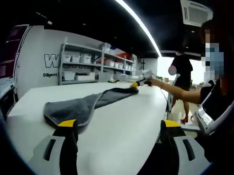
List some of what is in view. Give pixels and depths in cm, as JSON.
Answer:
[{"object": "table", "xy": [121, 123], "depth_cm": 22.8}]

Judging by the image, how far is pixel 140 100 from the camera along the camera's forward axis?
479 mm

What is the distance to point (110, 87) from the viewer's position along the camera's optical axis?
91.9cm

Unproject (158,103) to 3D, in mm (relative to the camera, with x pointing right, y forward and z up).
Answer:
(246, 428, -97)

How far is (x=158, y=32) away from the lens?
8.643 feet

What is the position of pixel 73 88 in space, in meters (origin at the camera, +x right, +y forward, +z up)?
(-0.506, 0.763, -0.013)

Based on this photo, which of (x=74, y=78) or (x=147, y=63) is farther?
(x=147, y=63)

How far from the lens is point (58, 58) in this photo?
1.93m

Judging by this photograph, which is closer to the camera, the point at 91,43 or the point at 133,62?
the point at 91,43

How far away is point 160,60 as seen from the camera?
17.119 ft

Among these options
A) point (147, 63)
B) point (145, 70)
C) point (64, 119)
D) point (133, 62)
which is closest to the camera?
point (64, 119)

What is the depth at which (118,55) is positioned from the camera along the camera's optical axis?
4.56 meters

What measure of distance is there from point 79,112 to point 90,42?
3501 millimetres

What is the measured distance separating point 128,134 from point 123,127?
32mm

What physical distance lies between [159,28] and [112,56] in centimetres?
264.2

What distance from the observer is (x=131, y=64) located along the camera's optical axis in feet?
17.08

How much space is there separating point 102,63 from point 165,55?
4.92 metres

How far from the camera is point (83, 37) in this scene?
2.52 meters
